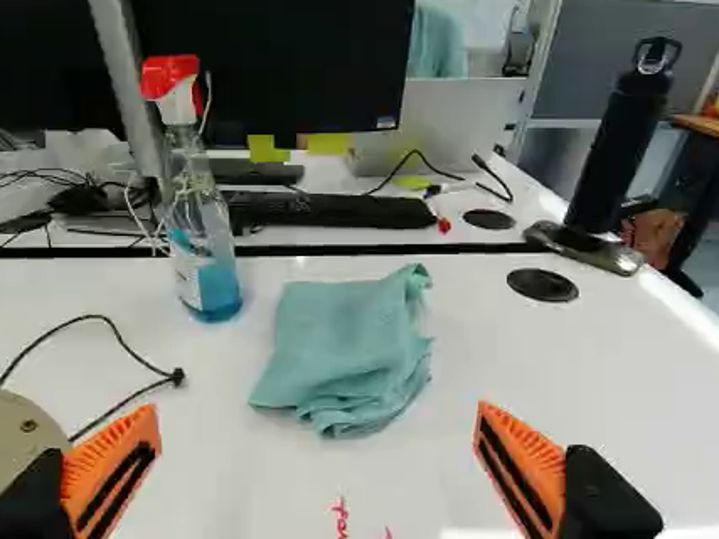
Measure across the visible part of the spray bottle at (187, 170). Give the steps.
Real size: about 26.0 cm
Edge pixels: (168, 56), (214, 320)
Size in the image = sqrt((214 - 168)^2 + (320 - 56)^2) = 268 px
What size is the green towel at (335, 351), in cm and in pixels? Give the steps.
Real size: about 15.3 cm
Edge pixels: (275, 351), (428, 351)
Size in the image = 428 - 275 = 153 px
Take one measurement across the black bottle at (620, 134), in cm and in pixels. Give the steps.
Real size: about 7.2 cm
Edge pixels: (600, 125), (646, 145)
Size in the image = sqrt((646 - 600)^2 + (145 - 125)^2) = 50 px
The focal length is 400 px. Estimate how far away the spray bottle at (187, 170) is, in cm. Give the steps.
Distance from the camera = focal length * real size / size in the image = 400 * 26.0 / 268 = 38.8 cm
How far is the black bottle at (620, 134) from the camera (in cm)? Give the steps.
Distance from the camera = focal length * real size / size in the image = 400 * 7.2 / 50 = 57.6 cm
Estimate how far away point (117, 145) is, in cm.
75.0
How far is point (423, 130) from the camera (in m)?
0.835
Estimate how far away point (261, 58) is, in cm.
60.4
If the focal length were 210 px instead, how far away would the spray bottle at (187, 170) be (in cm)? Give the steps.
Distance from the camera = focal length * real size / size in the image = 210 * 26.0 / 268 = 20.4 cm
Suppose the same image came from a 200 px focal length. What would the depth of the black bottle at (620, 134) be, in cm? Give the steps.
Distance from the camera = focal length * real size / size in the image = 200 * 7.2 / 50 = 28.8 cm
